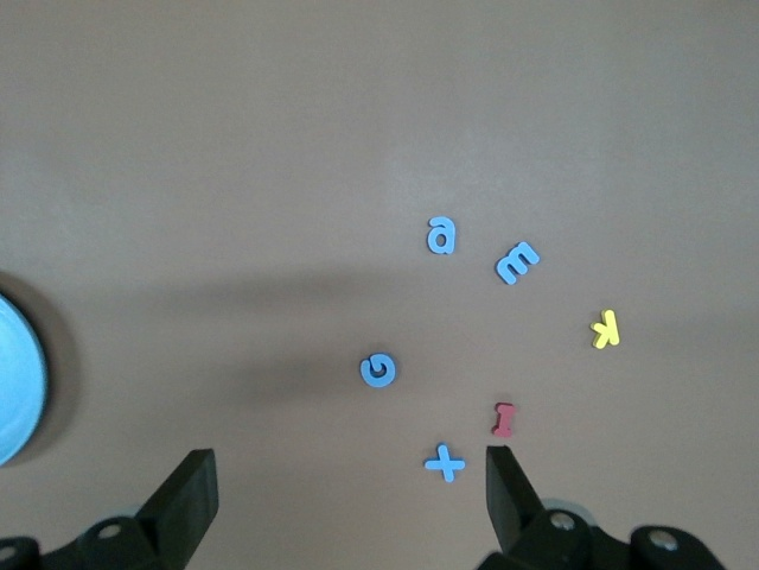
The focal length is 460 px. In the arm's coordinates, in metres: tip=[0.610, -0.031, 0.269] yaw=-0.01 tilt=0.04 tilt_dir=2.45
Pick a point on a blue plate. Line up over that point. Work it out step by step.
Blue plate: at (21, 359)
Where the gripper would land: (377, 325)
Error right in the picture ≈ -0.338 m
Error up in the picture ≈ -0.027 m
Picture right, in the arm's axes = (cos(yaw), sin(yaw)) = (cos(-0.01), sin(-0.01)) = (1.000, -0.010)
Picture up, in the arm's axes = (-sin(yaw), cos(yaw)) = (0.010, 1.000)
Move = error right × picture right + error up × picture up = -0.338 × (1.000, -0.010) + (-0.027) × (0.010, 1.000) = (-0.338, -0.024) m
Target = tip + move = (0.610, -0.031) + (-0.338, -0.024) = (0.272, -0.055) m
Distance to move = √((-0.338)² + (-0.024)²) = 0.339 m
Lined up before the move (within 0.02 m)? 0.339 ≥ 0.02, so no
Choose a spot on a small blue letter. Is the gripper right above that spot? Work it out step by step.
Small blue letter: at (444, 228)
Where the gripper would land: (377, 325)
Error right in the picture ≈ 0.061 m
Error up in the picture ≈ 0.090 m
Picture right, in the arm's axes = (cos(yaw), sin(yaw)) = (cos(-0.01), sin(-0.01)) = (1.000, -0.010)
Picture up, in the arm's axes = (-sin(yaw), cos(yaw)) = (0.010, 1.000)
Move = error right × picture right + error up × picture up = 0.061 × (1.000, -0.010) + 0.090 × (0.010, 1.000) = (0.062, 0.089) m
Target = tip + move = (0.610, -0.031) + (0.062, 0.089) = (0.672, 0.058) m
Distance to move = √(0.062² + 0.089²) = 0.108 m
Lined up (within 0.02 m)? 0.108 ≥ 0.02, so no
